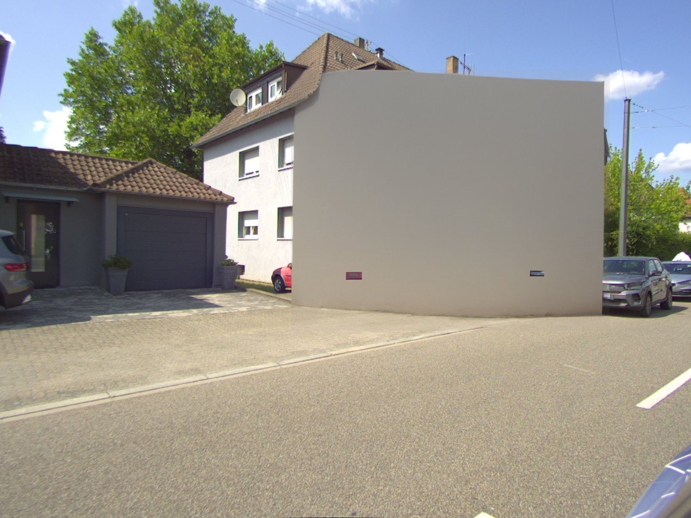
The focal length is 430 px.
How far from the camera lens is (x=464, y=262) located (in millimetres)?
16873

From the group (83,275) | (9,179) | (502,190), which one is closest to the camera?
(9,179)

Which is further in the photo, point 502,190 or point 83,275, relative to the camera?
point 502,190

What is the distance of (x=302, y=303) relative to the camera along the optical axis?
11297mm

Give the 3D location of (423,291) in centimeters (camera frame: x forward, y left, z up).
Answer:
(1532, -278, -110)

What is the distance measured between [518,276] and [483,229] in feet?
18.0

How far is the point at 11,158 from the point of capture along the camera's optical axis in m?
11.8

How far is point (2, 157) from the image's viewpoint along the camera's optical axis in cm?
1165

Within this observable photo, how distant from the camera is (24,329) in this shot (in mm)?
7227

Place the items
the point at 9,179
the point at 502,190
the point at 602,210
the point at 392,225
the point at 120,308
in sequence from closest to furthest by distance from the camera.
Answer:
the point at 120,308 → the point at 9,179 → the point at 392,225 → the point at 502,190 → the point at 602,210

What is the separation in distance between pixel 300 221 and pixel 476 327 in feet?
29.6

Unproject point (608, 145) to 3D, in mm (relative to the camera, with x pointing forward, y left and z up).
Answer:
(32059, -19389, 8106)

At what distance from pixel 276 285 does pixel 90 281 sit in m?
5.62

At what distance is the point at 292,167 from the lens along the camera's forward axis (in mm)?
16905

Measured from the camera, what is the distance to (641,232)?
2875 cm

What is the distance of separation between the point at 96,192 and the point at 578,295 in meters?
14.1

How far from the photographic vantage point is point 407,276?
1613 cm

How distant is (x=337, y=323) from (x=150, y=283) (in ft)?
22.8

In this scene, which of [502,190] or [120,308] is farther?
[502,190]

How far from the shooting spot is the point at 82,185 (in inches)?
472

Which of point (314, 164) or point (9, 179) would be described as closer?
point (9, 179)

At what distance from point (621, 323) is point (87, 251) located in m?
14.0

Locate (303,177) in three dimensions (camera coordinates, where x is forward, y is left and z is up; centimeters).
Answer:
(1635, 161, 301)
